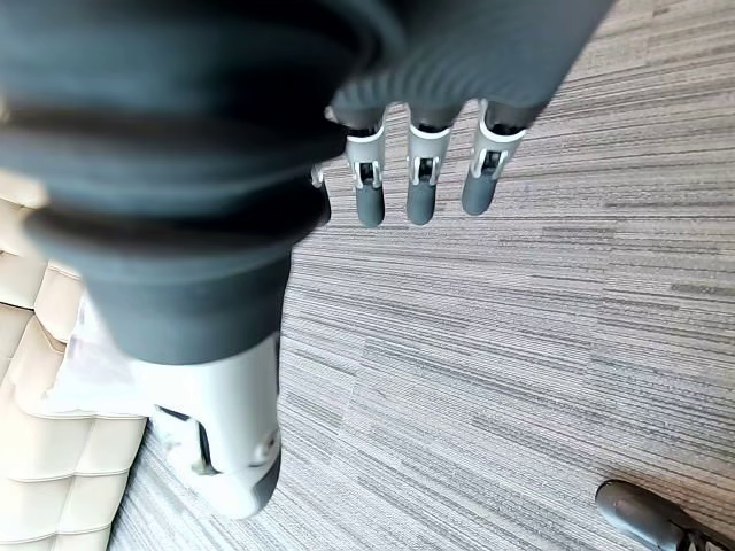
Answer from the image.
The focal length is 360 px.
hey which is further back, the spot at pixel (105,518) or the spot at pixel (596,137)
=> The spot at pixel (105,518).
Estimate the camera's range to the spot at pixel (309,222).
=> 0.073 m.
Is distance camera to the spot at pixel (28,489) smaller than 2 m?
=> Yep.
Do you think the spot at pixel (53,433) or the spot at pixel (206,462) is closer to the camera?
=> The spot at pixel (206,462).
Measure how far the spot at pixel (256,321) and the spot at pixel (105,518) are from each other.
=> 1.601 m.
